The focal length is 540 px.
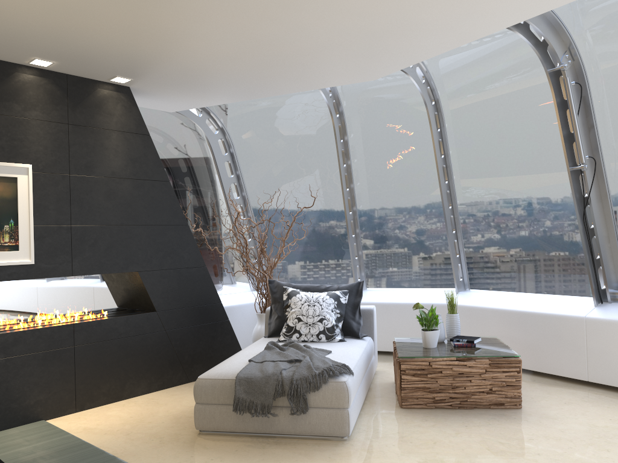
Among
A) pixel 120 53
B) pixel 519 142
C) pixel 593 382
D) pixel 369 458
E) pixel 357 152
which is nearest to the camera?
pixel 369 458

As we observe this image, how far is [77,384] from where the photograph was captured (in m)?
4.56

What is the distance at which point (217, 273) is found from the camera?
22.6 feet

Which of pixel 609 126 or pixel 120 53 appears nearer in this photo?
pixel 120 53

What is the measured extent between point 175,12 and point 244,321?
4.14 meters

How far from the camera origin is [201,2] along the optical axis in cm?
334

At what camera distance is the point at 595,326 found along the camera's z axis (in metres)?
4.70

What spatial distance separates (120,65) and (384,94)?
2905mm

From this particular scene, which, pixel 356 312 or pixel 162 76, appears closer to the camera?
pixel 162 76

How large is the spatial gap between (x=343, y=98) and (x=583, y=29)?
259 cm

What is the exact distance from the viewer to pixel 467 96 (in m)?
5.61

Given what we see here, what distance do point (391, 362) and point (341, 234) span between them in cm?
174

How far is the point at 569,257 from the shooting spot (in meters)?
5.30

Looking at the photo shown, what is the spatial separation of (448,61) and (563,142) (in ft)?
4.75

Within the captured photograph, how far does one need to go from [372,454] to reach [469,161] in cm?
355

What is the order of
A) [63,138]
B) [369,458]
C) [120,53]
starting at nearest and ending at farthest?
[369,458] → [120,53] → [63,138]

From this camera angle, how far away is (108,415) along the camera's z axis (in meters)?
4.45

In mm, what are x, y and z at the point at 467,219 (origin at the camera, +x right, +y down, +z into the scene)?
(1819, -142, 6145)

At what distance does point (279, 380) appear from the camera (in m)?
3.74

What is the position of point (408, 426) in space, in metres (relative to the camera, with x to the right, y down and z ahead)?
(0.73, 1.44, 3.94)

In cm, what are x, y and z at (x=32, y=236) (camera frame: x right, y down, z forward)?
(-223, 4, 431)

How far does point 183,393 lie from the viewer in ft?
16.4

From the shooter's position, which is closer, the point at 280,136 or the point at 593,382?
the point at 593,382
